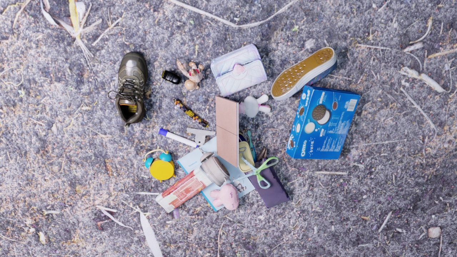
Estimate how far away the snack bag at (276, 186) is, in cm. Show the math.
Edges: (261, 171), (279, 204)
Physical size ~ 13.7 cm
Size in pixels = sqrt((279 - 261)**2 + (204 - 171)**2) = 38 px
Focal length ~ 330 px
Distance from the camera = focal length * physical size / size in pixels = 330 * 13.7 / 38 = 119.0 cm
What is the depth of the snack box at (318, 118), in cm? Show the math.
Edges: (332, 89), (312, 158)
Physical size ~ 23.8 cm
Size in pixels = sqrt((332 - 312)**2 + (158 - 89)**2) = 72 px
Distance from the camera = focal length * physical size / size in pixels = 330 * 23.8 / 72 = 109.1 cm
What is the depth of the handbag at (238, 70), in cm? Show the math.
Edges: (215, 79), (261, 61)
Physical size ~ 15.9 cm
Size in pixels = sqrt((261 - 215)**2 + (79 - 61)**2) = 49 px
Distance from the camera = focal length * physical size / size in pixels = 330 * 15.9 / 49 = 107.1 cm
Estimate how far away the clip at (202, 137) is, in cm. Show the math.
Edges: (186, 130), (215, 134)
Physical size ~ 10.0 cm
Size in pixels = sqrt((215 - 186)**2 + (134 - 130)**2) = 29 px
Distance from the camera = focal length * physical size / size in pixels = 330 * 10.0 / 29 = 113.8 cm
